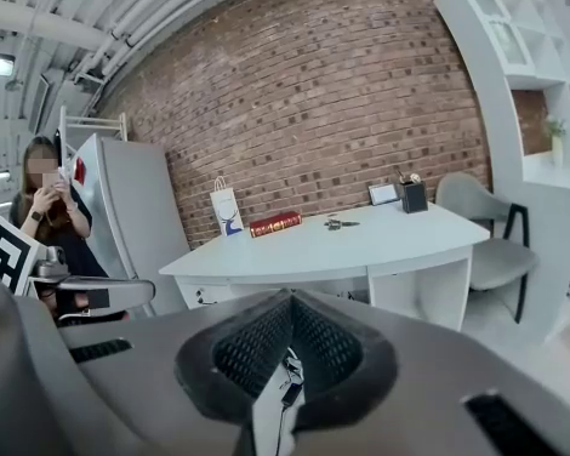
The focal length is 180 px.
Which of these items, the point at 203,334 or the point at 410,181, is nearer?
the point at 203,334

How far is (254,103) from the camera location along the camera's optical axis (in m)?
0.96

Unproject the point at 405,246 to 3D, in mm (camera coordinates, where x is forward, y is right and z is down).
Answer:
(442, 323, 58)

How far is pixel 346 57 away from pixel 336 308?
1214 millimetres

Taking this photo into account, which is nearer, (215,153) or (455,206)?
(455,206)

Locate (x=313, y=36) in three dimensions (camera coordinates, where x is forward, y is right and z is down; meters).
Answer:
(0.727, 0.162, -1.109)

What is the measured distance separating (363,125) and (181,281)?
1197 mm

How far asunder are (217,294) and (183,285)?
7.54 inches

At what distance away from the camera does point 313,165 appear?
38.73 inches

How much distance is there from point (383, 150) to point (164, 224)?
57.17 inches

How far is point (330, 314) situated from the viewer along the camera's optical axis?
8.2 cm

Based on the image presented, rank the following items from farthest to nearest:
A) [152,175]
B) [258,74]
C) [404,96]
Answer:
1. [152,175]
2. [258,74]
3. [404,96]

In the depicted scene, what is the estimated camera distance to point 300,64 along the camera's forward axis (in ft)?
2.66

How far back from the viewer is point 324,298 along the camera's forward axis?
10.1 cm

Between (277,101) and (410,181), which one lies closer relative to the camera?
(410,181)

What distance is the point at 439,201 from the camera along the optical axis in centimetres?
79.1

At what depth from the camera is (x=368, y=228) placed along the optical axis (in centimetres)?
64.5

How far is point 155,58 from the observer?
1.02 metres

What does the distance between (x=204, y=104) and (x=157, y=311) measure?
4.538 ft

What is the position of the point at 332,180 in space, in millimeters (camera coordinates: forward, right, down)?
(980, 269, -265)

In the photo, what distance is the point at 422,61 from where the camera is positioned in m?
0.61

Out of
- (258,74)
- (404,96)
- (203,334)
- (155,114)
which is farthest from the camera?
(155,114)

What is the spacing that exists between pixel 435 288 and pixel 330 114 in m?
1.00
